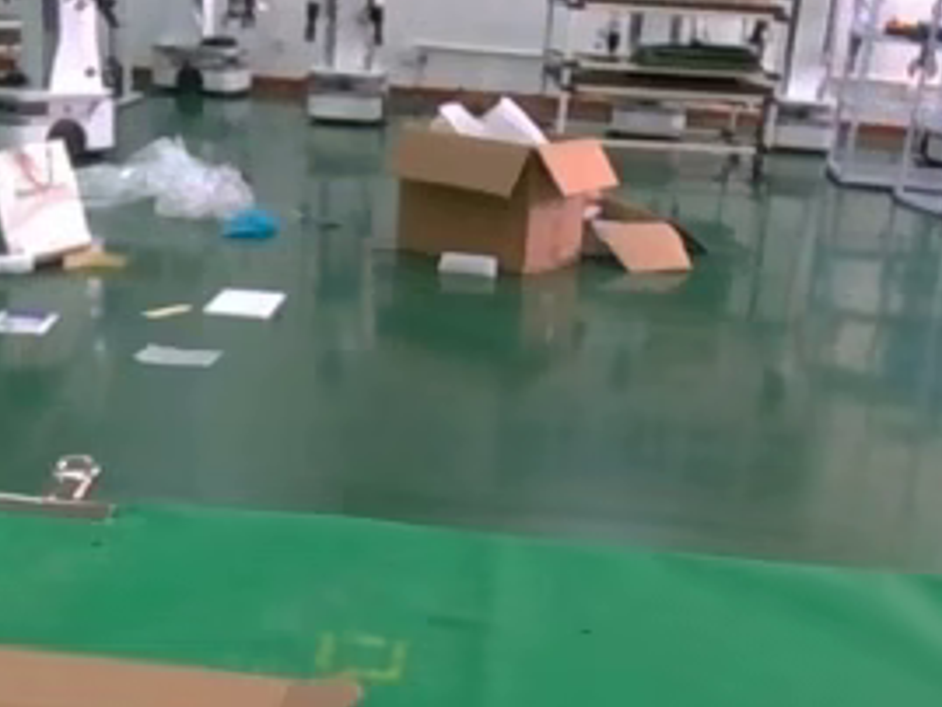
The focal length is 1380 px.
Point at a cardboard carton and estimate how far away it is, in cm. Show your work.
Location: (502, 201)
Edge pixels: (400, 193), (581, 209)
Apparent size = sqrt((581 - 400)**2 + (209 - 193)**2) = 182 px
Physical size ~ 56.6 cm
Distance from the camera = focal length * physical size / apparent size = 1380 * 56.6 / 182 = 429.2 cm
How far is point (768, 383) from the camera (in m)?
3.581
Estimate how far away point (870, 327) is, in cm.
402.4
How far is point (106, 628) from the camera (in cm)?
64.2
